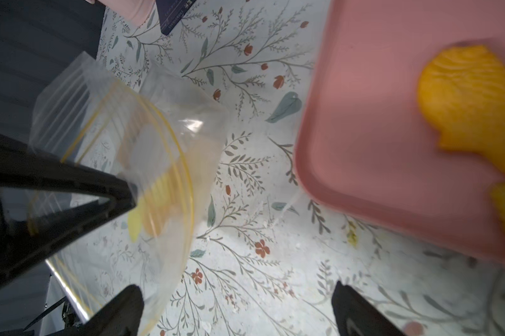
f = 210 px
- the blue book forward separation from the gripper tips along the approach axis: 286 mm.
- forward fingertip travel left to the pink tray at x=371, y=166: 60 mm.
- the blue book L-R distance from jaws: Left 91 mm.
- L/R of the pink tray w.r.t. gripper: Right.
